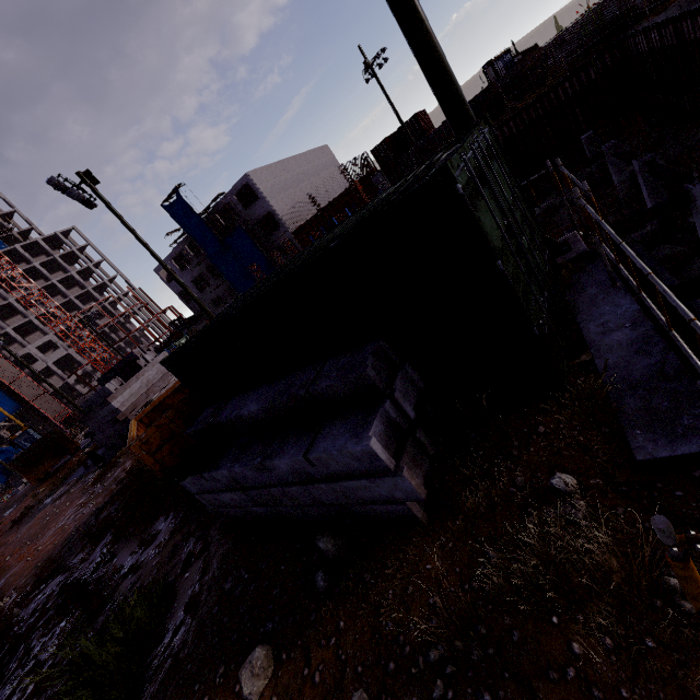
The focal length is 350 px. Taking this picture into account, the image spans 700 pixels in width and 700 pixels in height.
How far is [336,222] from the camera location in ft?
126

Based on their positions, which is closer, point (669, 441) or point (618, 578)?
point (618, 578)

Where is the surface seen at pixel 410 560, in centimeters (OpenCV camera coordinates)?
(57, 197, 327)

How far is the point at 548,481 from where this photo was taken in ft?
9.77

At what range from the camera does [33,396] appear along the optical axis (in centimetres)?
5644

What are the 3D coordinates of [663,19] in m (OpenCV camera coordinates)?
(16.73, -17.67, 18.69)

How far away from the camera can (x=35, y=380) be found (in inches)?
2479

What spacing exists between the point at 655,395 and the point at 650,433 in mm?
426

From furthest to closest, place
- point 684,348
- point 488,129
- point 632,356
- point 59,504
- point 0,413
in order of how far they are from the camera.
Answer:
point 0,413 → point 59,504 → point 488,129 → point 632,356 → point 684,348

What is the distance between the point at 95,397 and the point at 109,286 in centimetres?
7117

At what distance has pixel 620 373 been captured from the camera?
344cm

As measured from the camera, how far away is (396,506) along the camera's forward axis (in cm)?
342

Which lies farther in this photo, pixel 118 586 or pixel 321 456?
pixel 118 586

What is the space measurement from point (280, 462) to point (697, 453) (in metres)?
3.60

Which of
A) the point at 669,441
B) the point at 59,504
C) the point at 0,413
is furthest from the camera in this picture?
the point at 0,413

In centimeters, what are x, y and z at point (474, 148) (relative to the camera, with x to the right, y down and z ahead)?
(121, -197, 341)

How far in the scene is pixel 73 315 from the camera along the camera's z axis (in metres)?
65.1

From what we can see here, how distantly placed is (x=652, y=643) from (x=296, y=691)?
8.77 feet

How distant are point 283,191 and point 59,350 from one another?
172 feet

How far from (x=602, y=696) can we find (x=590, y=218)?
4.34m

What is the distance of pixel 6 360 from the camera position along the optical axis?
55.5 m

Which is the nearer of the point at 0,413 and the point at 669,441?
the point at 669,441

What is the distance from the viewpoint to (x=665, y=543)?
4.03 feet
